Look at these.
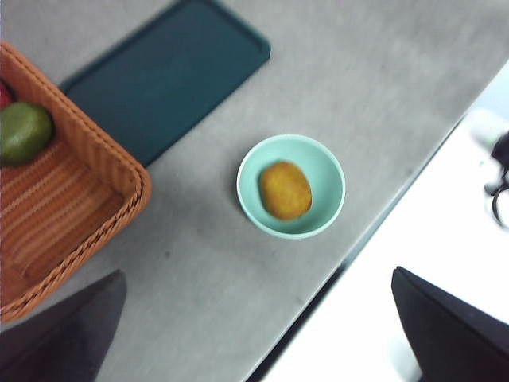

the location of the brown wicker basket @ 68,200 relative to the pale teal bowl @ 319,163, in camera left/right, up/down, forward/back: 29 centimeters left, 4 centimeters down and 1 centimeter back
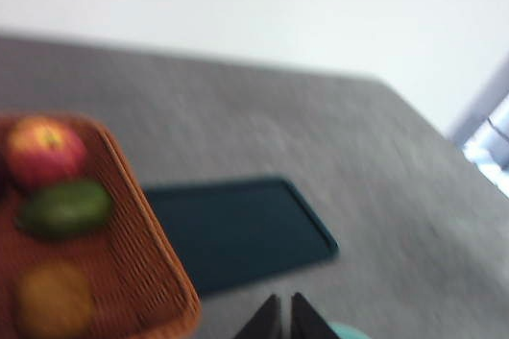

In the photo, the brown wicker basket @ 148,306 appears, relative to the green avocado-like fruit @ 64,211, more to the right.
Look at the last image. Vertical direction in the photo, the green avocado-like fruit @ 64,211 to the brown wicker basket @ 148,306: down.
